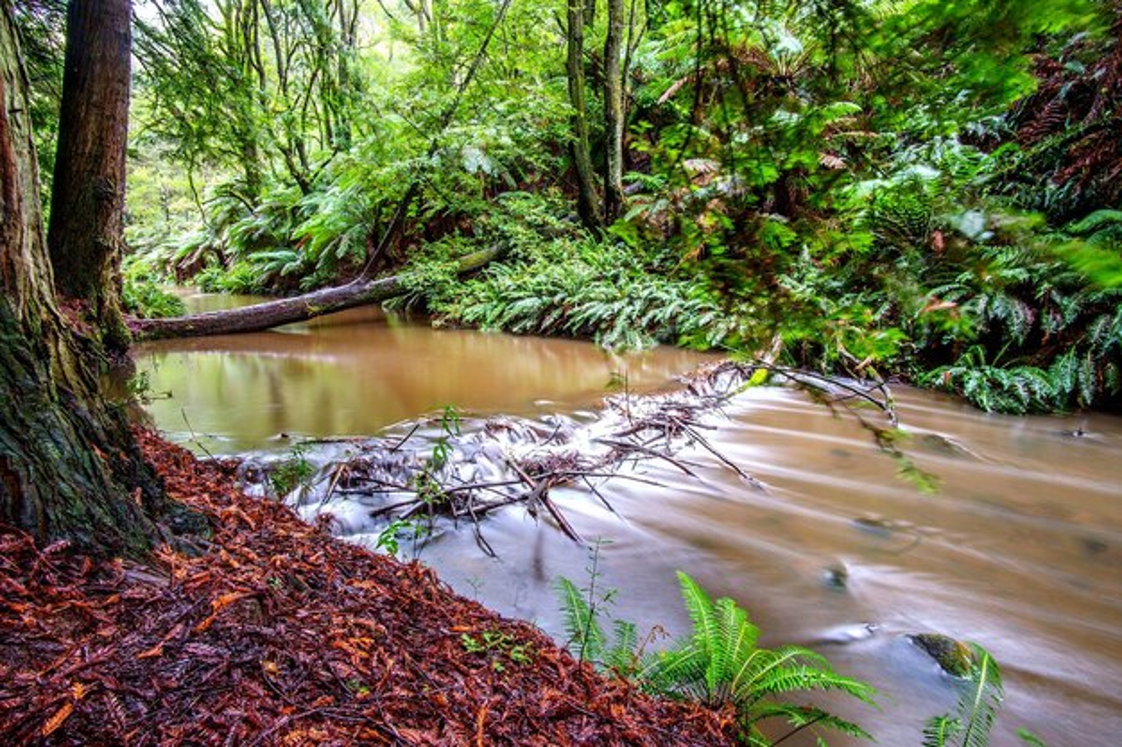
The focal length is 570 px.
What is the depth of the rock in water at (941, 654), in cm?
216.8
